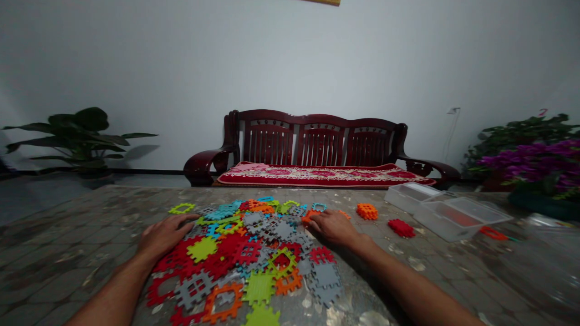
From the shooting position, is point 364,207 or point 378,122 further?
point 378,122

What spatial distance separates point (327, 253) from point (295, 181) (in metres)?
0.617

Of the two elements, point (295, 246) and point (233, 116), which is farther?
point (233, 116)

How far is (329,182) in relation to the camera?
96.2cm

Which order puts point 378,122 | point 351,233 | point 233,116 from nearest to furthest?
point 351,233
point 233,116
point 378,122

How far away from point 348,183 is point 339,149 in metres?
0.598

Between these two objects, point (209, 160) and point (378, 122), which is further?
point (378, 122)

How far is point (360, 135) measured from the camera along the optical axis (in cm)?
139.5

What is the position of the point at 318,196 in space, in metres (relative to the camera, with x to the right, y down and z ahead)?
(0.119, 0.184, 0.588)

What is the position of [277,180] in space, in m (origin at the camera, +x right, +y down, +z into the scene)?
(-0.080, 0.155, 0.949)

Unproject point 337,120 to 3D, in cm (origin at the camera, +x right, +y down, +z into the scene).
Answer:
(45.4, -54.4, 132.5)

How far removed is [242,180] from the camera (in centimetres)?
94.2

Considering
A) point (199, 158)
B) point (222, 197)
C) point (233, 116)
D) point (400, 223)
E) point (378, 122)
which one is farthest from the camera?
point (378, 122)

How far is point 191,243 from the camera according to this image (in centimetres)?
34.7

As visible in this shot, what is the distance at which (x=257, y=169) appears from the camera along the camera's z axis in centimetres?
123.2

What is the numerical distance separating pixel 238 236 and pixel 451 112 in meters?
2.286

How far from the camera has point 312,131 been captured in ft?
4.495

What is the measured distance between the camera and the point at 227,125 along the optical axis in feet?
4.242

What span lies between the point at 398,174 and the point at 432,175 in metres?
0.240

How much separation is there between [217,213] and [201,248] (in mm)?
129

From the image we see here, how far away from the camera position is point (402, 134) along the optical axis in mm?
1353

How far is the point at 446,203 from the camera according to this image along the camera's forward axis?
1.504 ft

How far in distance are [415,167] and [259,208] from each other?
145.5cm
